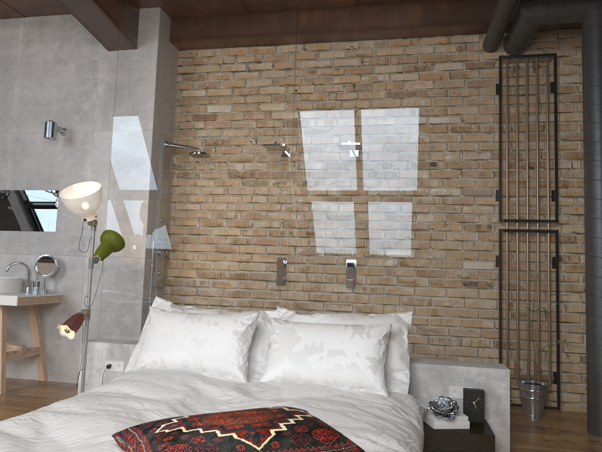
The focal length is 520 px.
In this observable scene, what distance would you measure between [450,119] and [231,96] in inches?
61.3

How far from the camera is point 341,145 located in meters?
3.62

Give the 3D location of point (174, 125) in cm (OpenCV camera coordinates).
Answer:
(-94, -75, 388)

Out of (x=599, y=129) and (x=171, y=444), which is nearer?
(x=171, y=444)

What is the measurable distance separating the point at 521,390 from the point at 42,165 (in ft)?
14.9

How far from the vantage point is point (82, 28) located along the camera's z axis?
4.85m

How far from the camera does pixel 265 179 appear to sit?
370 cm

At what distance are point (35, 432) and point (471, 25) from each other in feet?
11.2

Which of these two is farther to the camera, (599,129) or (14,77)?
(14,77)

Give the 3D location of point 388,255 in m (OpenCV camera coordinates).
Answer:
(0.58, 0.20, 3.48)

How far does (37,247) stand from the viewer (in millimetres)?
4727

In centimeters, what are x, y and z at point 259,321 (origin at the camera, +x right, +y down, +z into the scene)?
(-27, 61, 334)

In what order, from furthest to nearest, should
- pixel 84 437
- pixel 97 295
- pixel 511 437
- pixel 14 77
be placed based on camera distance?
pixel 14 77, pixel 97 295, pixel 511 437, pixel 84 437

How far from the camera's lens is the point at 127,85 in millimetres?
3986

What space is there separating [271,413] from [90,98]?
3.90 metres

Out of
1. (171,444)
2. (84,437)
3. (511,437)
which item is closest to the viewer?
(171,444)

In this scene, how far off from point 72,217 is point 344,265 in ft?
8.66

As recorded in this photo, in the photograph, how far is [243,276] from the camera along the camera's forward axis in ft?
12.0

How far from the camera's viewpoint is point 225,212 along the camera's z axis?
3735 mm

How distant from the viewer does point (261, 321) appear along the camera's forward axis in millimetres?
3337

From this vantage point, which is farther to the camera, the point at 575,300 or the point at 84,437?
the point at 575,300

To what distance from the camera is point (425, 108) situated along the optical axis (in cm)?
352

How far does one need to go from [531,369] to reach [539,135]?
6.21ft
